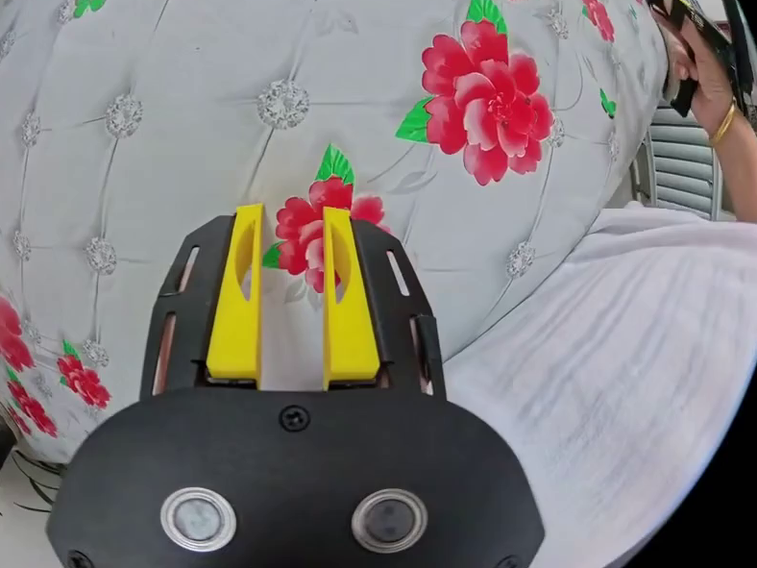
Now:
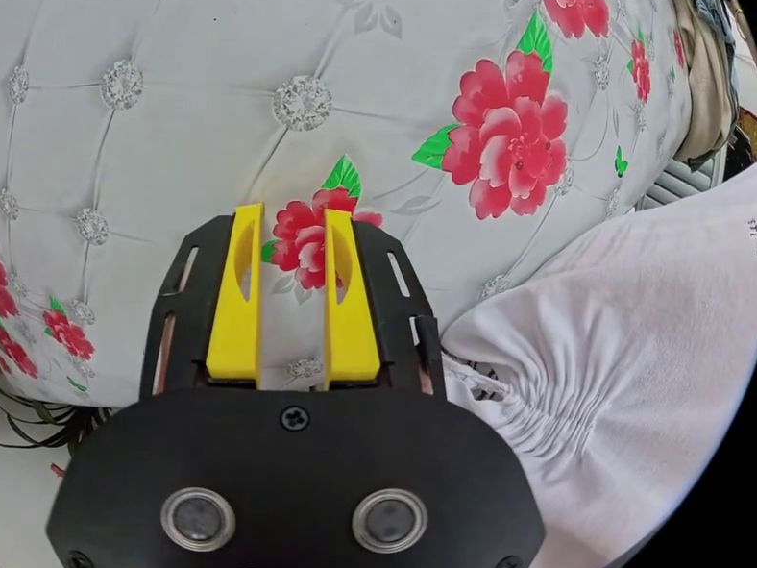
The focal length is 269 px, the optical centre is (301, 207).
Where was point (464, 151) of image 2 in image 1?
[445, 120]
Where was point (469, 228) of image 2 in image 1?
[473, 196]
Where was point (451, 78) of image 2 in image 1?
[413, 56]
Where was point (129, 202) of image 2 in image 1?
[135, 224]
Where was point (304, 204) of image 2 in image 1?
[301, 199]
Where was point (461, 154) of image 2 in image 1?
[443, 123]
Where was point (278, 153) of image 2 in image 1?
[268, 153]
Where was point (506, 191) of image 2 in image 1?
[500, 152]
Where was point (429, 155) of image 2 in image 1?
[412, 130]
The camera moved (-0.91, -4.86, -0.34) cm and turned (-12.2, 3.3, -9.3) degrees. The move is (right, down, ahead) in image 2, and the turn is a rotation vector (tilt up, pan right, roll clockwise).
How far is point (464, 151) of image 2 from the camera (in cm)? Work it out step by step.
Match in image 1: (445, 120)
Lens distortion: too large to triangulate
Estimated depth: about 19.1 cm
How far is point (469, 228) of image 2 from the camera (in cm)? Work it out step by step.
Match in image 1: (473, 196)
Lens distortion: too large to triangulate
Estimated depth: about 21.4 cm
